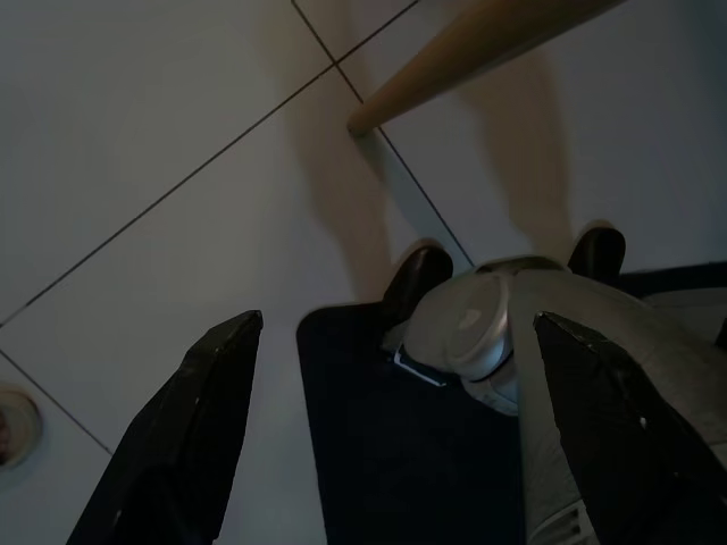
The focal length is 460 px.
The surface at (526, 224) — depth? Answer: Maybe 64 cm.
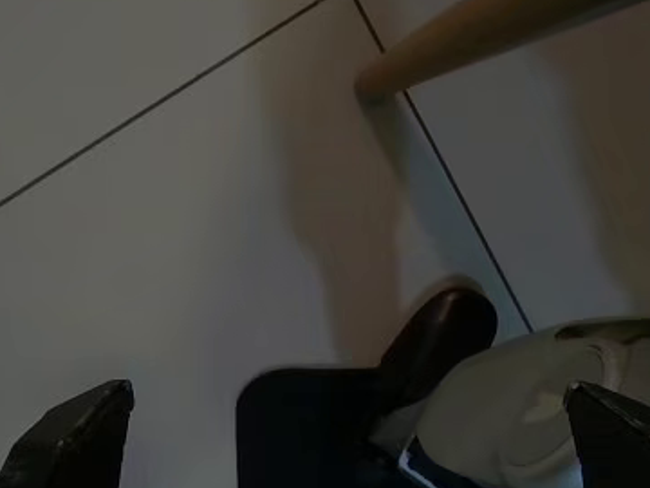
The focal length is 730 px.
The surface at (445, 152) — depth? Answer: Maybe 62 cm.
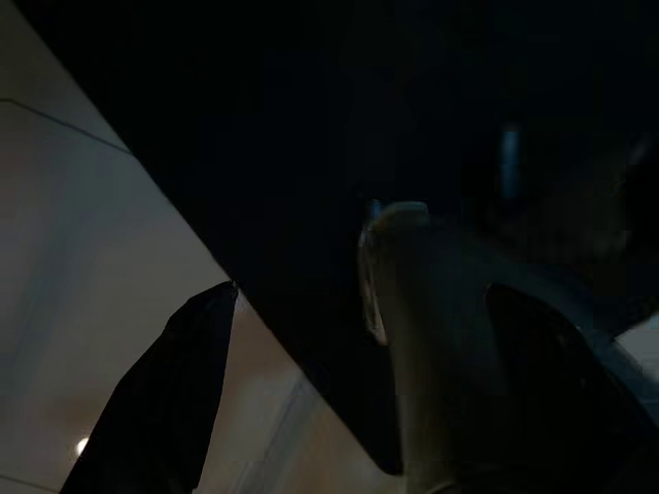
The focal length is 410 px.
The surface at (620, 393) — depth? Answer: Maybe 7 cm.
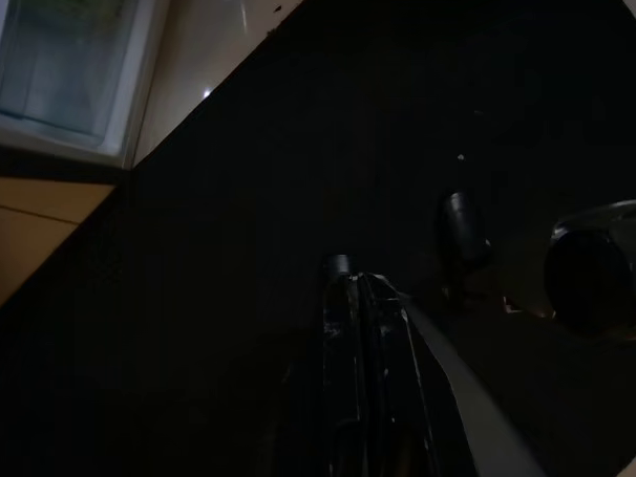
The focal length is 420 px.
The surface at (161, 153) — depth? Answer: Maybe 66 cm.
